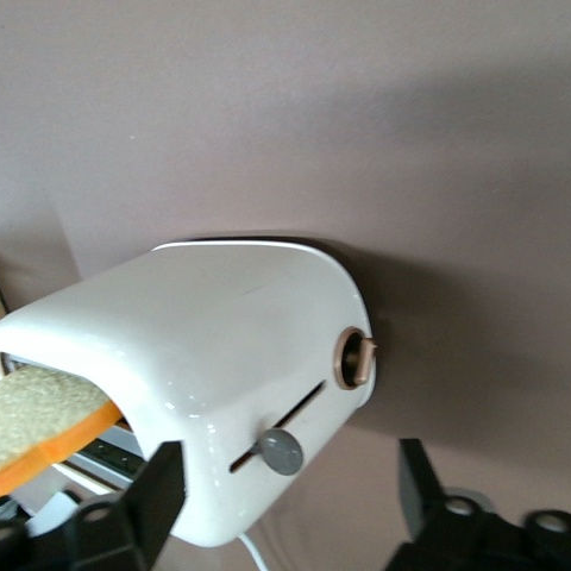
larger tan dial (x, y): 356,357
